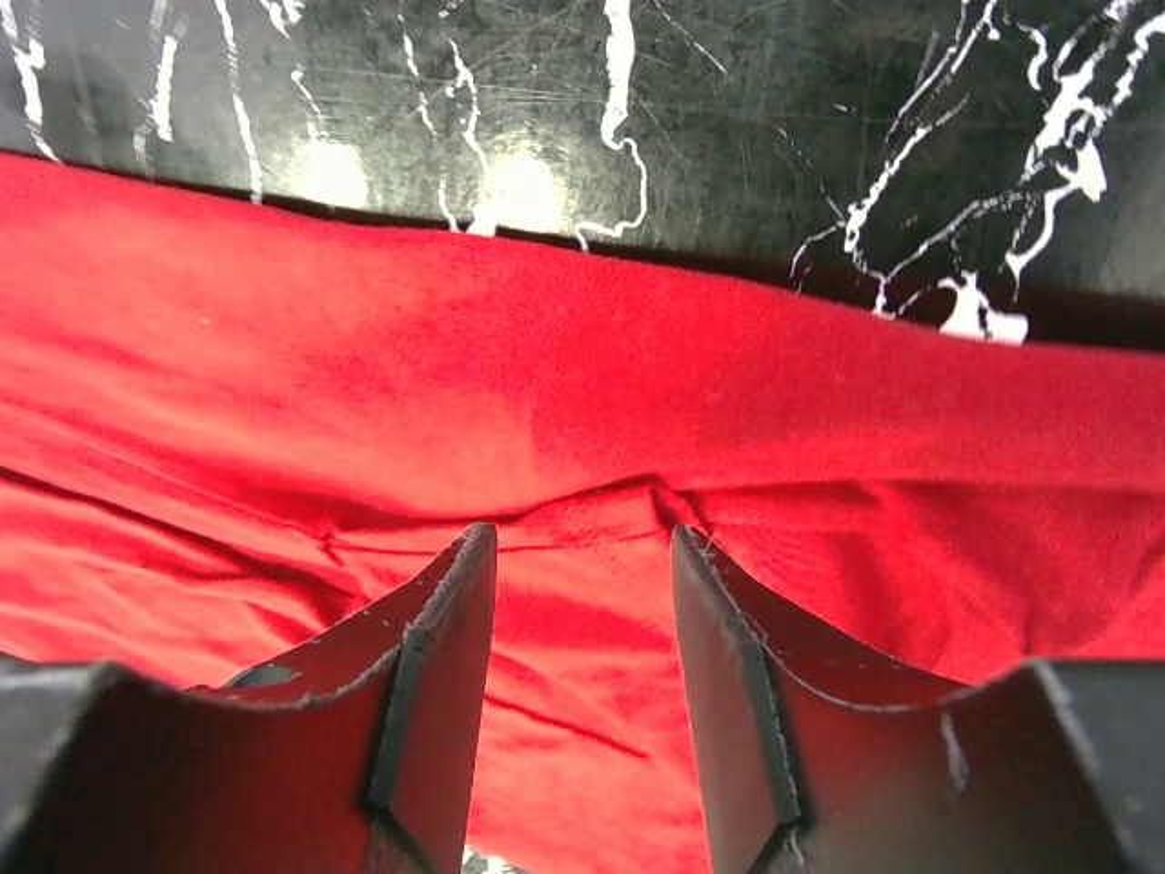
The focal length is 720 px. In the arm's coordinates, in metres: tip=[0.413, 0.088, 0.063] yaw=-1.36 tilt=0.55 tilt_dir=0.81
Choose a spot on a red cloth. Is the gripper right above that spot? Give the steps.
Red cloth: at (264, 405)
Where the gripper would land: (625, 472)
Gap right in the image ~ -0.119 m
Gap up in the image ~ 0.001 m
Image right, in the arm's axes = (cos(yaw), sin(yaw)) = (cos(-1.36), sin(-1.36)) = (0.209, -0.978)
Image up, in the arm's axes = (-sin(yaw), cos(yaw)) = (0.978, 0.209)
Move = gap right * image right + gap up * image up = -0.119 * (0.209, -0.978) + 0.001 * (0.978, 0.209) = (-0.024, 0.117) m
Target = tip + move = (0.413, 0.088) + (-0.024, 0.117) = (0.389, 0.205) m
Length of the move = sqrt((-0.024)**2 + 0.117**2) = 0.119 m
Lined up (within 0.02 m)? 0.119 >= 0.02, so no
